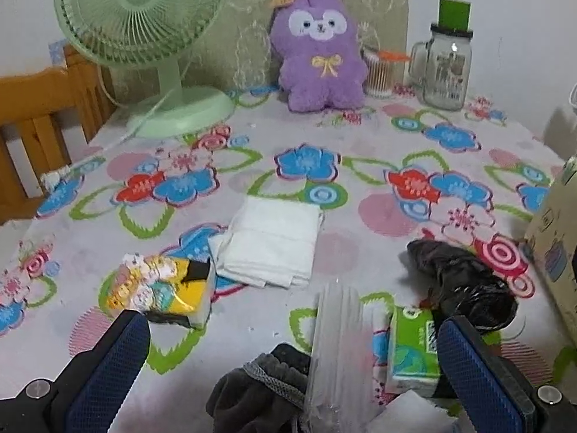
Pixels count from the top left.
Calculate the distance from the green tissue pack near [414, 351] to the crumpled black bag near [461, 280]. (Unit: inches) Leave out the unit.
2.0
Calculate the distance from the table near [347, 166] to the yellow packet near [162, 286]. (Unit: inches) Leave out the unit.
9.8
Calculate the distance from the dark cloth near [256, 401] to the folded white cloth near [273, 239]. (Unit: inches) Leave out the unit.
5.3
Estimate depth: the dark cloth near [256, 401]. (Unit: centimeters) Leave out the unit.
16.6
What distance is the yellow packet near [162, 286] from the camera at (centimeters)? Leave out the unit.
23.7
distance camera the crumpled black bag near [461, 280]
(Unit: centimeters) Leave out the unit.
19.8
